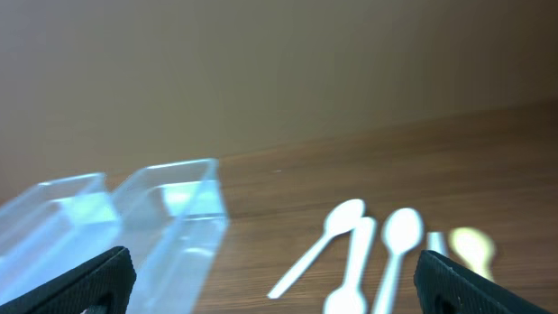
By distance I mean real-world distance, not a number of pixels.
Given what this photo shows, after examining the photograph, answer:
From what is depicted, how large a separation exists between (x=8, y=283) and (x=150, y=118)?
35.5 centimetres

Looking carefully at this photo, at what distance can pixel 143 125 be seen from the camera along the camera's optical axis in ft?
2.06

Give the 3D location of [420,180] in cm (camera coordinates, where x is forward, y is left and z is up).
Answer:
(42.8, -20.6, -3.5)

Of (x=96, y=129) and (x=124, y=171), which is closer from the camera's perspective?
(x=96, y=129)

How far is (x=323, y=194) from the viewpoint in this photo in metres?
0.45

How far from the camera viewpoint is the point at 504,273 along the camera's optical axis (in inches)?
10.78

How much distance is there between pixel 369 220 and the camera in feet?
1.20

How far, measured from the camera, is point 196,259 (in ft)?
1.23

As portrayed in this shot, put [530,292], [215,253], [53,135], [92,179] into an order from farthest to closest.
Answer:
1. [53,135]
2. [92,179]
3. [215,253]
4. [530,292]

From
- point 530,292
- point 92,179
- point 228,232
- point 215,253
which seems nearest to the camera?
point 530,292

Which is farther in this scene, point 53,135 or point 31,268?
point 53,135

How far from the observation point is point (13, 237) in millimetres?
427

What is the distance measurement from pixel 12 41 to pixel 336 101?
2.111 feet

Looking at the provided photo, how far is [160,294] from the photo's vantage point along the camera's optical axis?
334 millimetres

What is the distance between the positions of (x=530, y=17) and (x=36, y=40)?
90.5cm

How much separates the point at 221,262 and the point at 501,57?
60.5 centimetres

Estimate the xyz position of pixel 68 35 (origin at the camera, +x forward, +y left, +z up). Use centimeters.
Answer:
(54.2, 39.9, 23.0)

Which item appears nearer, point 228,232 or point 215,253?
point 215,253

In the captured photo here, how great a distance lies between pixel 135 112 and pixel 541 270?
2.209 feet

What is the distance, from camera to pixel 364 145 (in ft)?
1.84

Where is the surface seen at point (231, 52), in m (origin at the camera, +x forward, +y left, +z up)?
(0.552, 0.091, 0.197)

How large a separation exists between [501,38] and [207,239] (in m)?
0.61

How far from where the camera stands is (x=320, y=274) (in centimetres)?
31.6
